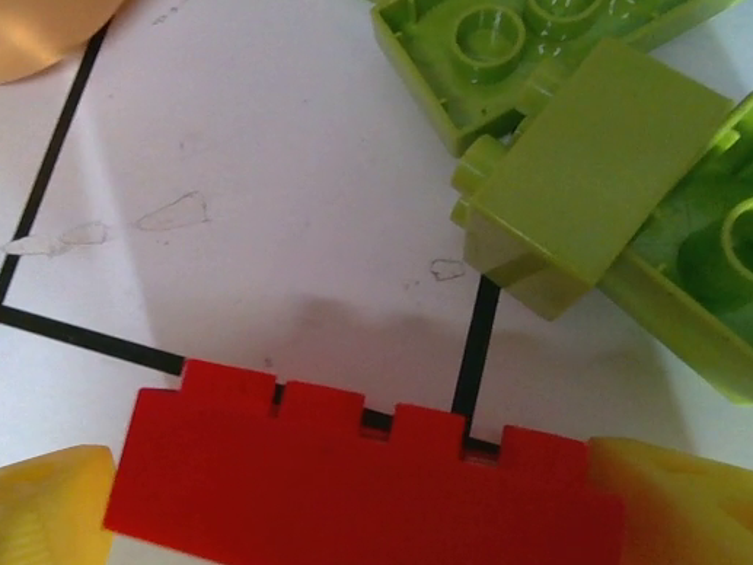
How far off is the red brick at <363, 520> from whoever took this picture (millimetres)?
Its depth is about 70 millimetres.
